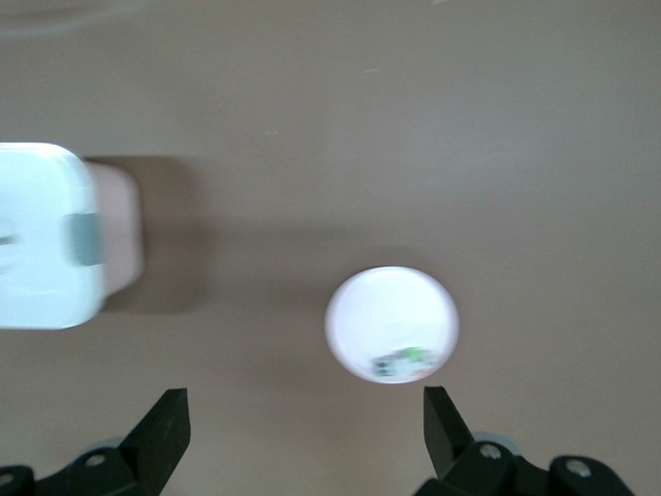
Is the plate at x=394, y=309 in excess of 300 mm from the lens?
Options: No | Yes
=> Yes
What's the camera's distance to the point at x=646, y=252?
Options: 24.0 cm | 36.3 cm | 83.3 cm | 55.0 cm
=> 55.0 cm
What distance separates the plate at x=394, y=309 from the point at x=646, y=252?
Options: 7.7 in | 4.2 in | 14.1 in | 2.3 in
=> 14.1 in
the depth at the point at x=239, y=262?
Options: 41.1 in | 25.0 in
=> 25.0 in
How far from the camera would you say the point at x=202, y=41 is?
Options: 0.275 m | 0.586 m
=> 0.586 m
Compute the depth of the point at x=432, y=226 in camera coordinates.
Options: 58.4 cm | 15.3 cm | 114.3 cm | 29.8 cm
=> 58.4 cm
